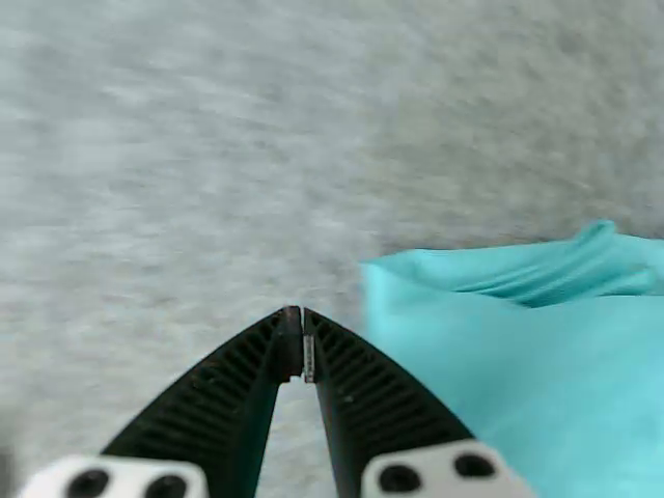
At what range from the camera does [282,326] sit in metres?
0.12

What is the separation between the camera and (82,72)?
0.18 metres

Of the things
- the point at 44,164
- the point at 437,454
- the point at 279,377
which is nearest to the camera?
the point at 437,454

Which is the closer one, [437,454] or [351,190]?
[437,454]

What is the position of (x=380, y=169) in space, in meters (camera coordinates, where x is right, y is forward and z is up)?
(0.026, 0.200, 0.032)

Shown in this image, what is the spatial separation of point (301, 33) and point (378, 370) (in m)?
0.14

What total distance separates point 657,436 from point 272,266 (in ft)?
0.68

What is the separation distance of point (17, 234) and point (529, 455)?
0.26 metres

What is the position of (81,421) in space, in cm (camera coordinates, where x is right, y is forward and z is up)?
(-10.9, 21.6, -8.1)

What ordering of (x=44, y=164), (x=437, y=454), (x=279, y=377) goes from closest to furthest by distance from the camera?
1. (x=437, y=454)
2. (x=279, y=377)
3. (x=44, y=164)

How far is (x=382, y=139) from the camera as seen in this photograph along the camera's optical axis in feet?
0.65

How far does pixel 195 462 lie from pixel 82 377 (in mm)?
158

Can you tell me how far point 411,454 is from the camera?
0.08 m

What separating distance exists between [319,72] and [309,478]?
18.5cm

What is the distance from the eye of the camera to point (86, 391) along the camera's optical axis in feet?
0.70

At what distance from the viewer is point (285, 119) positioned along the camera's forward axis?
19.3cm

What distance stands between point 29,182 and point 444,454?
0.19 m

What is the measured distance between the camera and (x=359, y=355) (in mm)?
107

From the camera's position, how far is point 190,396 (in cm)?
9.4

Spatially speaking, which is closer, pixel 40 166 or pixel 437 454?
pixel 437 454

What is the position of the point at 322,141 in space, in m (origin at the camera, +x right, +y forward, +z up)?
(0.001, 0.196, 0.043)

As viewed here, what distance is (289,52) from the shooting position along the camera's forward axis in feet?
0.61
